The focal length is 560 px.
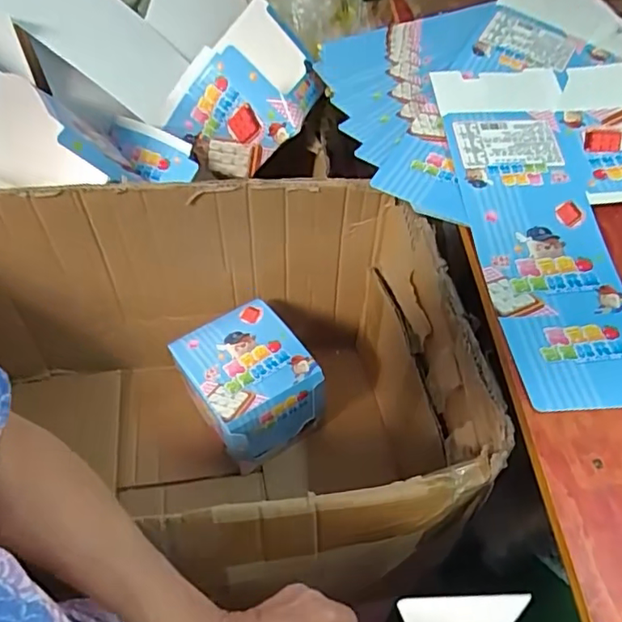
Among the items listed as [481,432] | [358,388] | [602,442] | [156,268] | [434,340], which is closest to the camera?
[602,442]

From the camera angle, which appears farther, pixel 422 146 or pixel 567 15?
pixel 567 15

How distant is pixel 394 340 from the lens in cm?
85.8

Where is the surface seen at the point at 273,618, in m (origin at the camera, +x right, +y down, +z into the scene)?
(-0.022, 0.182, 0.324)

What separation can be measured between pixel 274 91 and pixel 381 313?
34.2cm

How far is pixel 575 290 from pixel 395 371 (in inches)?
14.61

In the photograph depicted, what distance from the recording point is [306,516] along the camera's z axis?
0.44 meters

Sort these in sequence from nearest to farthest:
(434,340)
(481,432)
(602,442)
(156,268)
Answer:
(602,442)
(481,432)
(434,340)
(156,268)

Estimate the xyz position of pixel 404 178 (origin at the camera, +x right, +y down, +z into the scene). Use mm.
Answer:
(107, -150, 646)

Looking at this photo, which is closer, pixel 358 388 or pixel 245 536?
pixel 245 536

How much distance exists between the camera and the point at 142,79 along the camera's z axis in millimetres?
1034

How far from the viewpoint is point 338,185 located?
725 mm

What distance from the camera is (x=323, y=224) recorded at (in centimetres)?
79.8

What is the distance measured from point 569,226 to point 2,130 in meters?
0.69

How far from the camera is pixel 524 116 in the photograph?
0.70m

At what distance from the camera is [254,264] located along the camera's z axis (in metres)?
0.83

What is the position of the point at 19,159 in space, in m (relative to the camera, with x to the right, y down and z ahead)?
(-0.380, -0.196, 0.800)

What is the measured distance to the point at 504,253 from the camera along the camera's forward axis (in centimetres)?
57.0

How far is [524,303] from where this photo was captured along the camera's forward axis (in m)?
0.53

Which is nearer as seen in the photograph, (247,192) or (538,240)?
(538,240)

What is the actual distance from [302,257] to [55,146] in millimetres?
341

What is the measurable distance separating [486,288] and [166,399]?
0.57m

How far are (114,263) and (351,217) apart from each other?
1.055ft
